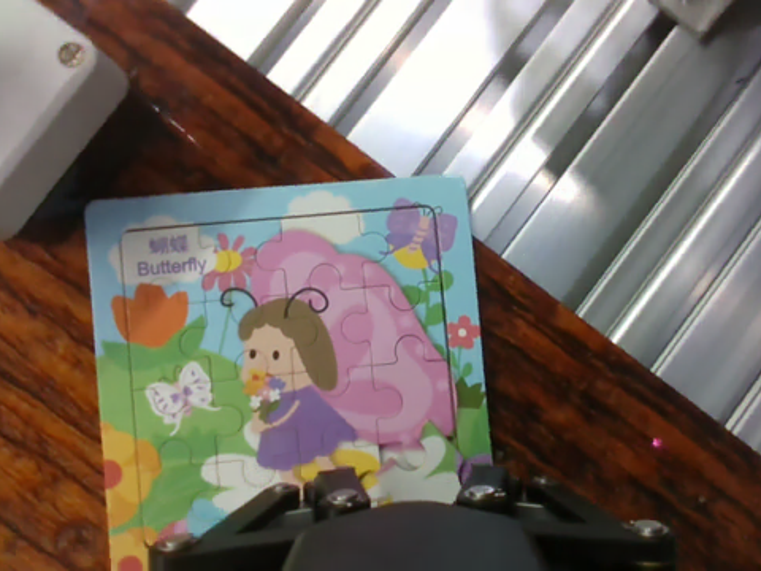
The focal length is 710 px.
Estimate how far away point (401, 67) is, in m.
0.295
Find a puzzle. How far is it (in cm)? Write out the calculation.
Pixel: (289, 335)
Edge pixels: (99, 386), (481, 354)
Size in pixels = √((481 - 99)² + (386 - 354)²) = 383 px
Real size ≈ 14.7 cm
Distance = focal length × real size / size in pixels = 710 × 14.7 / 383 = 27.3 cm
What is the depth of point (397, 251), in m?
0.284
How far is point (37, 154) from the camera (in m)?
0.221
